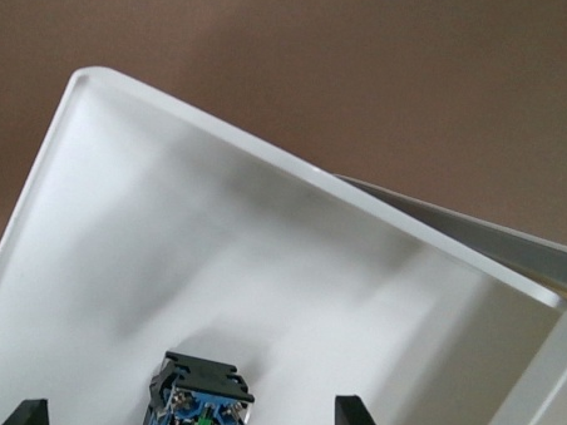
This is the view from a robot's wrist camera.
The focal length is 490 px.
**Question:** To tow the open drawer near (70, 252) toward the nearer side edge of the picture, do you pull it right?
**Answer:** no

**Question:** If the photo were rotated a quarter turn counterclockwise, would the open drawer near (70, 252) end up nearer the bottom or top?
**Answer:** bottom

